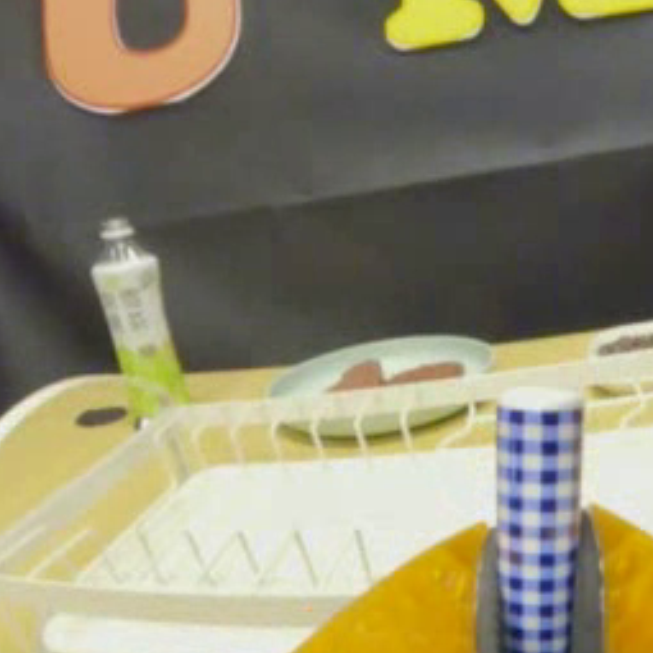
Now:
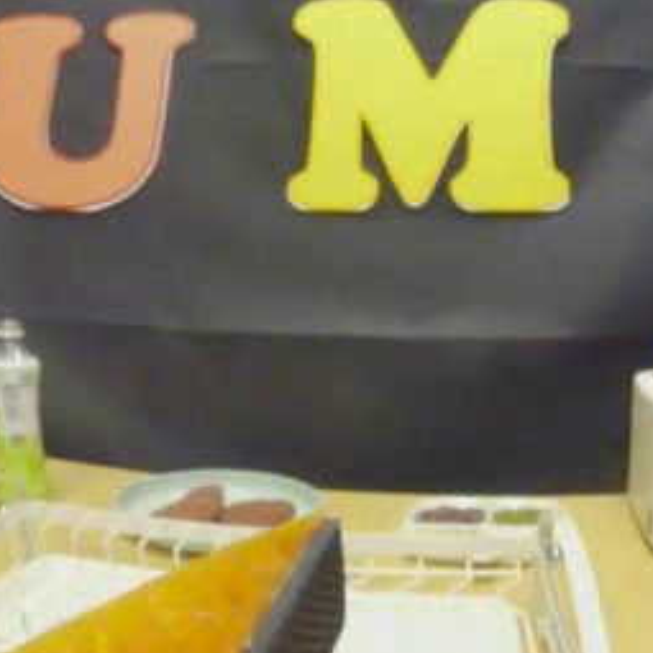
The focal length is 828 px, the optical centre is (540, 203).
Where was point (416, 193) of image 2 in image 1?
[523, 9]
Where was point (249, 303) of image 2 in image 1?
[374, 158]
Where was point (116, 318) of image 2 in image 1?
[229, 207]
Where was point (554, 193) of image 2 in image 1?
out of view
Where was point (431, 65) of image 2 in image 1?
out of view
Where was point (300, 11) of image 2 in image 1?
out of view
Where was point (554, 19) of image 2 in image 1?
out of view
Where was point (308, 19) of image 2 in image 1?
out of view
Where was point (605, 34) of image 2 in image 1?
out of view
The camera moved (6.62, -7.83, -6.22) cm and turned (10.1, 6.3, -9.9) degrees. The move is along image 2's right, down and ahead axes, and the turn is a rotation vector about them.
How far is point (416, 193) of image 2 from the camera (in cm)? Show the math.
Match in image 1: (523, 9)
Lens distortion: too large to triangulate
Depth by eye ≈ 100.0 cm
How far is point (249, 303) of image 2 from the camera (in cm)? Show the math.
Match in image 1: (374, 158)
Lens distortion: too large to triangulate
Depth by eye ≈ 95.4 cm
